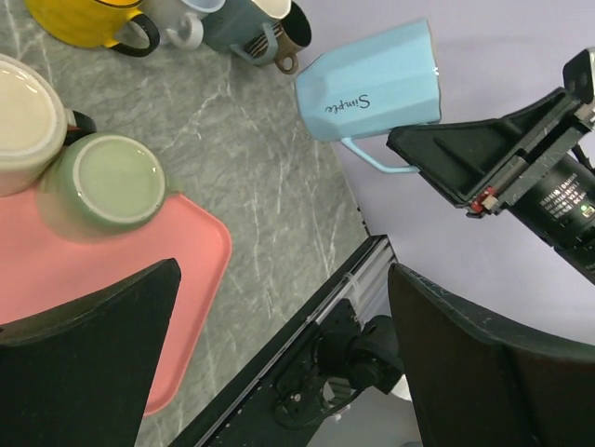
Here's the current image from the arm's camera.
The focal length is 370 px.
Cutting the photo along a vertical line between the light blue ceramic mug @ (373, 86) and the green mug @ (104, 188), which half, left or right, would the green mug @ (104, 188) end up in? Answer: Left.
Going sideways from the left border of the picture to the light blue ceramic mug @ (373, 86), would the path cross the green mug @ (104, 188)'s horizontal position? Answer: Yes.
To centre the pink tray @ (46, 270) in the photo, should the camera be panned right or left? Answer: Left.
